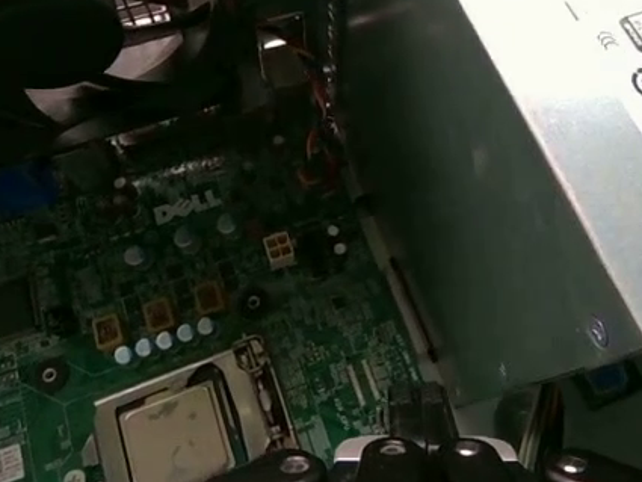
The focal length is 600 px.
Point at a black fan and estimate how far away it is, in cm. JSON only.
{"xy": [24, 65], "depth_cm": 15.6}
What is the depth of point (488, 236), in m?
0.14
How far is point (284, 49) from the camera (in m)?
0.24
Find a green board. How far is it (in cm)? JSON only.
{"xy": [330, 327], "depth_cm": 22.6}
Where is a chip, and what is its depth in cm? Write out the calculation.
Pixel: (11, 299)
Opposite edges: (5, 282), (17, 336)
Span in the image = √((17 - 5)² + (336 - 282)²) = 55 px
Real span ≈ 2.1 cm
Distance from the camera = focal length × real span / span in the image = 600 × 2.1 / 55 = 22.9 cm
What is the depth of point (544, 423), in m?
0.20
